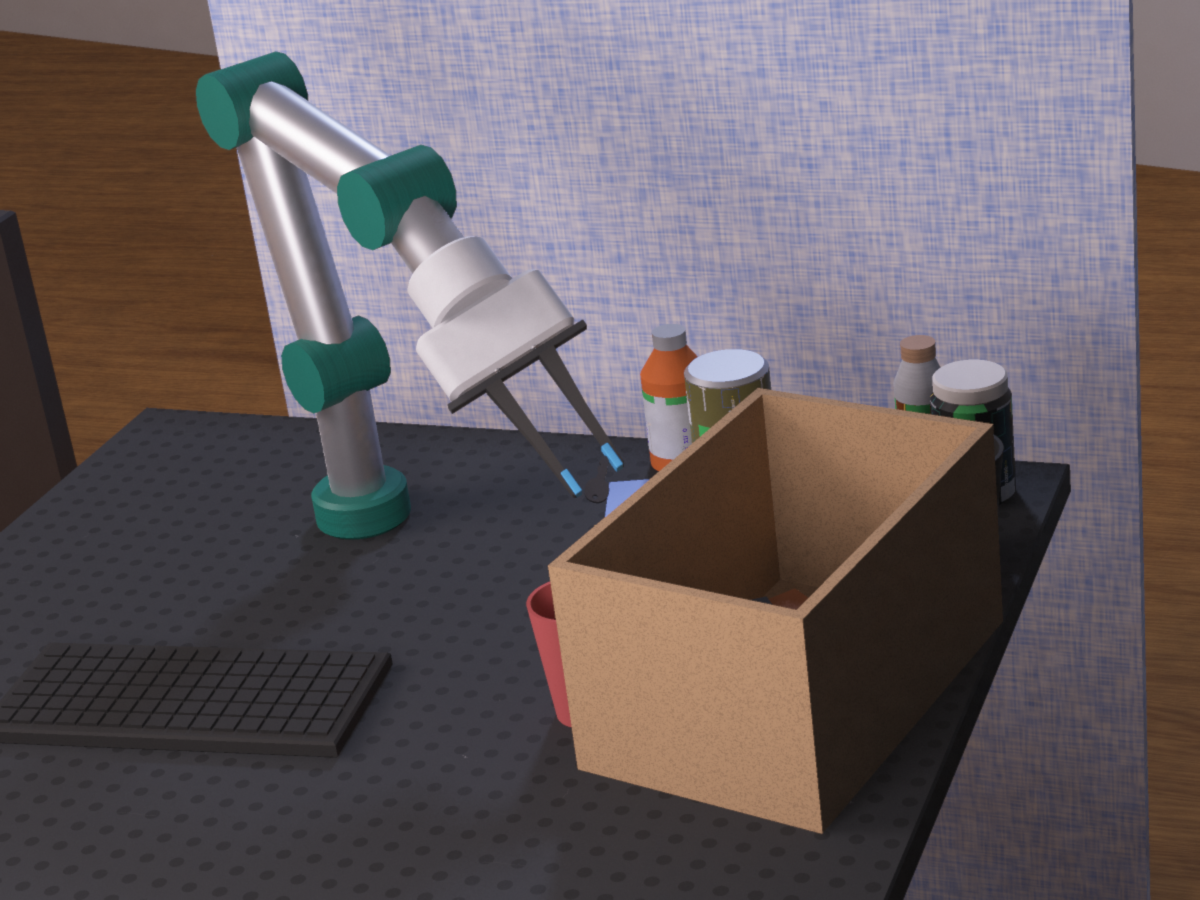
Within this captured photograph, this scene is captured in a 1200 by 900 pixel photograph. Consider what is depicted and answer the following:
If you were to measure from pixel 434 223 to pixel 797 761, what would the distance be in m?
0.525

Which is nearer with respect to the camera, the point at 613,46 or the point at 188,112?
the point at 613,46

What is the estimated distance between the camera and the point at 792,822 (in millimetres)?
1623

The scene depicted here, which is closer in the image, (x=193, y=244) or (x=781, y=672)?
(x=781, y=672)

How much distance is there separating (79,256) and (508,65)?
9.066 ft

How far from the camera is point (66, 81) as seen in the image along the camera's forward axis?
6165 millimetres

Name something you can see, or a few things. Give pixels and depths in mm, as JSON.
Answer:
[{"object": "bottle", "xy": [666, 394], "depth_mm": 2085}]

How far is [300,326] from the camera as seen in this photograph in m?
2.020

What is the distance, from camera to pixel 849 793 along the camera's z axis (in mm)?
1639

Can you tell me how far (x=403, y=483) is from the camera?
6.872ft

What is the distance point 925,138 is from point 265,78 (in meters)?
0.659

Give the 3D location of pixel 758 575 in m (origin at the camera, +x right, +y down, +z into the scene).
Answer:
(0.127, 0.100, 1.890)

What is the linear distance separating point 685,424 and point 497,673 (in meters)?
0.353

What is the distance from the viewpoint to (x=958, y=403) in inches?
76.79

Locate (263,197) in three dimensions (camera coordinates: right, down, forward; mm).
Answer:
(-283, -212, 1989)

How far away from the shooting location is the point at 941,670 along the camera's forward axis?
1.743 meters

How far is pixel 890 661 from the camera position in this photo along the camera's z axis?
5.459 feet

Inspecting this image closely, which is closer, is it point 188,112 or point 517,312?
point 517,312
